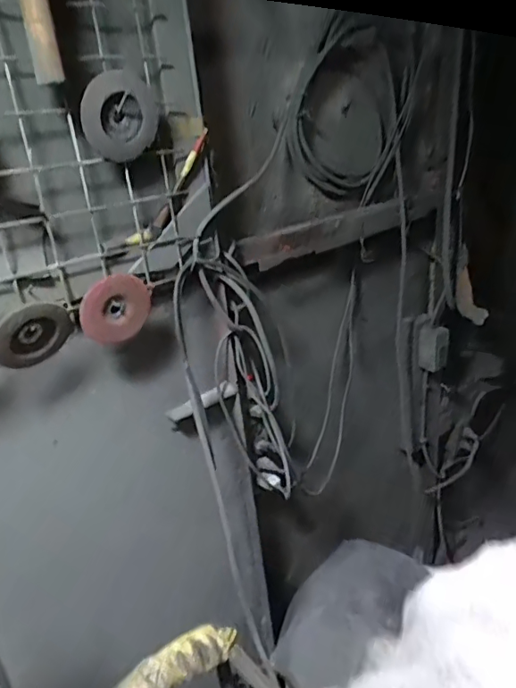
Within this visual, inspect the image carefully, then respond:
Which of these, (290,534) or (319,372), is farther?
(290,534)

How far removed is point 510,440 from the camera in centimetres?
151.1

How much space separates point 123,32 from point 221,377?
1.551 feet

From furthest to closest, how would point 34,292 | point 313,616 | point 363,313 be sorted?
point 363,313
point 313,616
point 34,292

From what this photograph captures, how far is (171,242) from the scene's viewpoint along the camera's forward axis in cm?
67.5

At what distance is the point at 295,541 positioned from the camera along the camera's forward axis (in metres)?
1.185

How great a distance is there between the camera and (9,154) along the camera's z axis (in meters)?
0.543

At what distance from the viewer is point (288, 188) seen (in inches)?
34.96

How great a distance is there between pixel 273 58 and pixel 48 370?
0.554 m

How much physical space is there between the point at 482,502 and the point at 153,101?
165.3 cm

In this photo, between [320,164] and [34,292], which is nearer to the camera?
[34,292]

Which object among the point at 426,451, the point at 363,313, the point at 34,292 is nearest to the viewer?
the point at 34,292

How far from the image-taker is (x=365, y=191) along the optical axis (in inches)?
38.20

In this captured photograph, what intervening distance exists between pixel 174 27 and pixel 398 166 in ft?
1.660

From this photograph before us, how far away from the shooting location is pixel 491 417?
55.15 inches

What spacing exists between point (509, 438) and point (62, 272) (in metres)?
1.366

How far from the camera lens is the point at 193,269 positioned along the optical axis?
69.6 cm

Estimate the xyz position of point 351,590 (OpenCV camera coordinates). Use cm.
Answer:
(18.6, 49.0, 102.5)

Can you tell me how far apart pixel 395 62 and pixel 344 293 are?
41.6 cm

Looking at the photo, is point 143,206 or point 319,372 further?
point 319,372

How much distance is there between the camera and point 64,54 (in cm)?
51.7

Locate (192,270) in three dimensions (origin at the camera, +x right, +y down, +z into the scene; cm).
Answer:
(-8.9, -10.0, 69.6)

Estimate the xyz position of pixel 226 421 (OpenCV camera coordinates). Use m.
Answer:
(-0.051, 0.124, 0.824)
